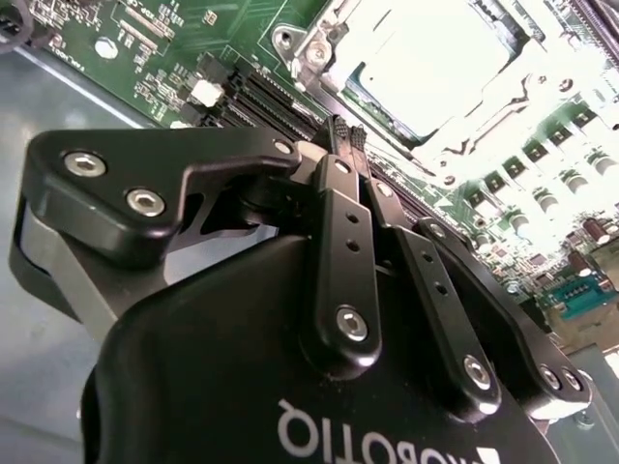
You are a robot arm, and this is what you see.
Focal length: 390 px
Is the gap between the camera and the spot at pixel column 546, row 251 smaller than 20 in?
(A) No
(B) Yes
(B)
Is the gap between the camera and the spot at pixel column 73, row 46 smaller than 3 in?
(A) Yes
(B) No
(B)
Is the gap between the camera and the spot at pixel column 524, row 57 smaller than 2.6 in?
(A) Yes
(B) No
(B)
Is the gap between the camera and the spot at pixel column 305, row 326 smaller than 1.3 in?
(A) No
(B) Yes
(A)
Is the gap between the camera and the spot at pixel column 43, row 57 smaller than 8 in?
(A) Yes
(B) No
(A)
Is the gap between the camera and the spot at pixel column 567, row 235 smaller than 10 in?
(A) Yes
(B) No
(A)
